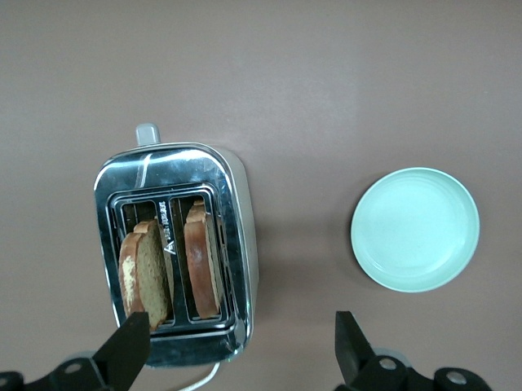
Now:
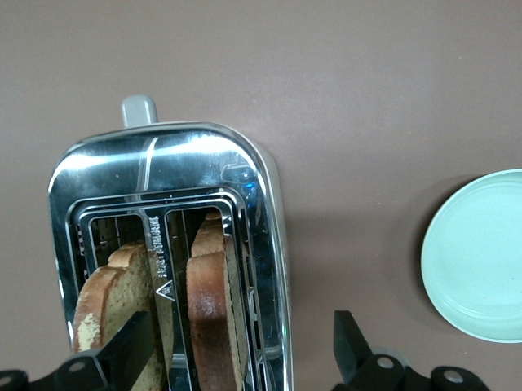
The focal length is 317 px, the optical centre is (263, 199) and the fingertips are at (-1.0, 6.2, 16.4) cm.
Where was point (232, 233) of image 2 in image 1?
[211, 211]
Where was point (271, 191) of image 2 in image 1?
[234, 184]
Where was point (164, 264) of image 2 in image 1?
[169, 231]
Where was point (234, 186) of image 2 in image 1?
[211, 181]
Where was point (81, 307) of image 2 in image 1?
[123, 253]
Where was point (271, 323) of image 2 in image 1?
[236, 266]
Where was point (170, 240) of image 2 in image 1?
[172, 216]
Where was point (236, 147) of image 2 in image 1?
[211, 158]
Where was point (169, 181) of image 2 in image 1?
[171, 179]
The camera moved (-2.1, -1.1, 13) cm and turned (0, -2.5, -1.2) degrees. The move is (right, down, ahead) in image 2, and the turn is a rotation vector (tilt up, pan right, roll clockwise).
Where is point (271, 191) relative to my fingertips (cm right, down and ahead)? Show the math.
Match in image 1: (234, 184)
Lens distortion: small
Without the rotation = (234, 184) rotated by (0, 2.5, 1.2) degrees = (248, 184)
Parallax in x = 248 − 271 = -23 px
Pixels from centre = 248 − 263 = -15 px
Depth = (focal length × move right − pixels from centre × move ahead) ÷ parallax = (317 × (-2.1) − (-15) × 13) ÷ (-23) = (-665.7 − (-195)) ÷ (-23) = -470.7 ÷ (-23) = 20.5 cm
Right of the camera = (x − centre x) × depth ÷ focal length = (271 − 263) × 20.5 ÷ 317 = 0.5 cm
Down from the camera = (y − centre y) × depth ÷ focal length = (191 − 199) × 20.5 ÷ 317 = -0.5 cm
From the fingertips = (right, down, depth) − fingertips = (0.5, -0.5, 20.5) − (-1.0, 6.2, 16.4) = (1.5, -6.7, 4.1) cm
If I closed now, would that point be between the fingertips? no
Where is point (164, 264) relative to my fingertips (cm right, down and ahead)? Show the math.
Match in image 1: (169, 231)
Lens distortion: small
Without the rotation = (169, 231) rotated by (0, 2.5, 1.2) degrees = (183, 229)
Parallax in y = 229 − 264 = -35 px
Pixels from centre = 229 − 199 = 30 px
Depth = (focal length × move down − pixels from centre × move ahead) ÷ parallax = (317 × (-1.1) − 30 × 13) ÷ (-35) = (-348.7 − 390) ÷ (-35) = -738.7 ÷ (-35) = 21.1 cm
Right of the camera = (x − centre x) × depth ÷ focal length = (164 − 263) × 21.1 ÷ 317 = -6.6 cm
Down from the camera = (y − centre y) × depth ÷ focal length = (264 − 199) × 21.1 ÷ 317 = 4.3 cm
From the fingertips = (right, down, depth) − fingertips = (-6.6, 4.3, 21.1) − (-1.0, 6.2, 16.4) = (-5.6, -1.9, 4.7) cm
If I closed now, would that point be between the fingertips? no
